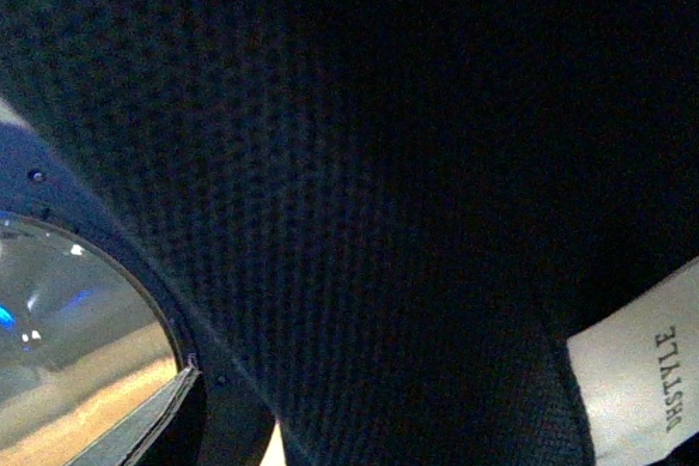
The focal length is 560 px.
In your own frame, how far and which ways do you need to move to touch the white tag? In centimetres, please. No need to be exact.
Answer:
Right 3 centimetres, up 2 centimetres, back 2 centimetres.
